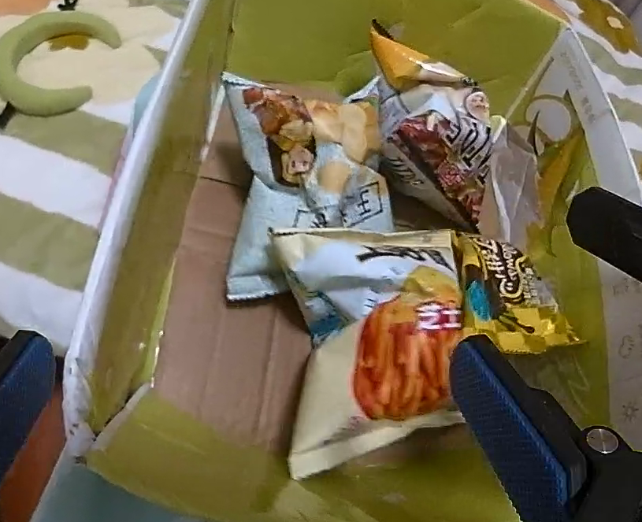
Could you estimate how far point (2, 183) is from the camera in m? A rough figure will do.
0.45
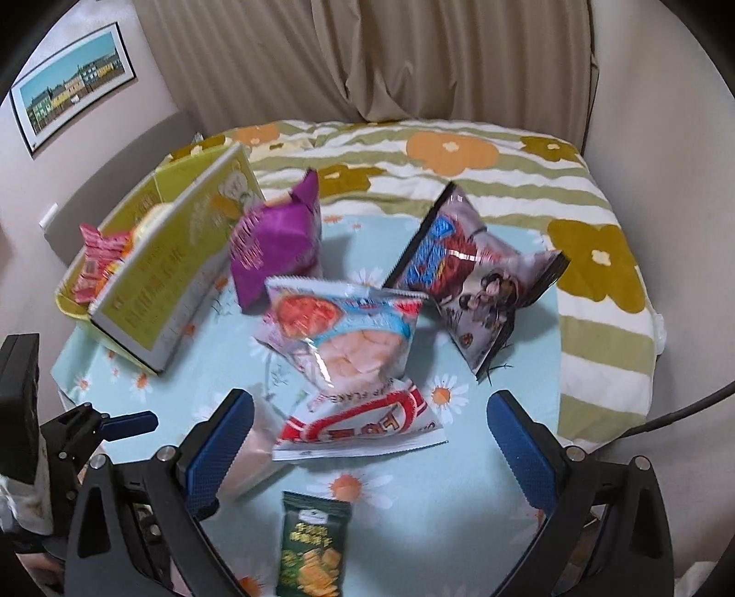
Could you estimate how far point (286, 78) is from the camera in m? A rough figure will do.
0.99
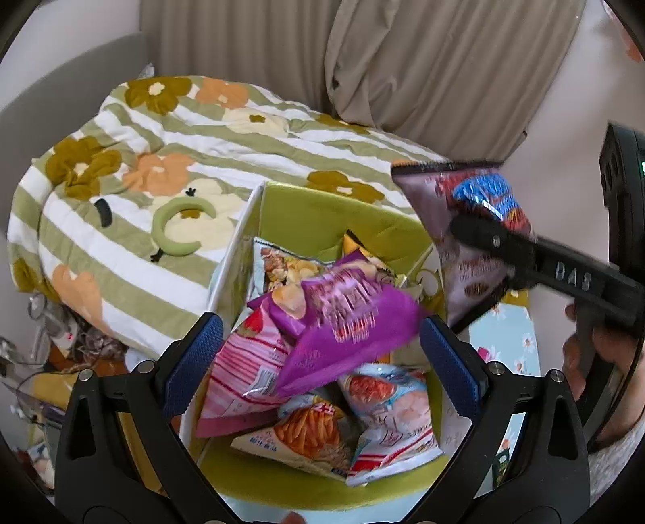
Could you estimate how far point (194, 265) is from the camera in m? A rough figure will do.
0.52
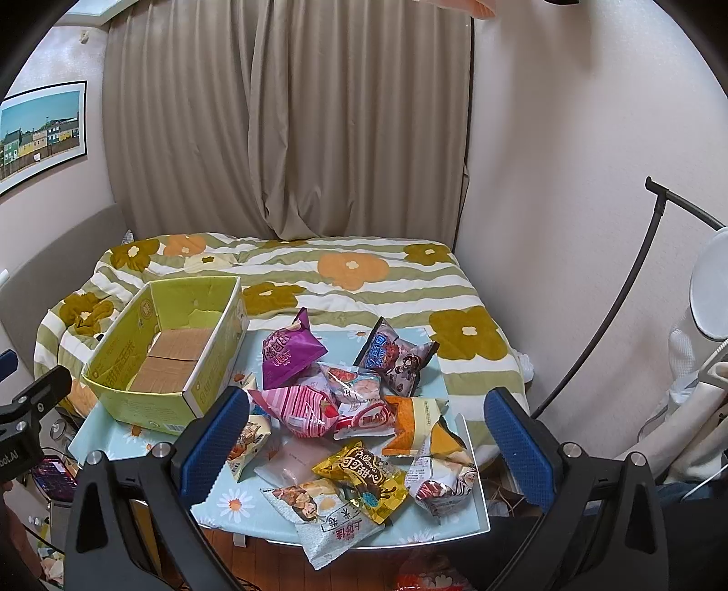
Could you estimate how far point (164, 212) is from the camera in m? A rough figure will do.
1.31
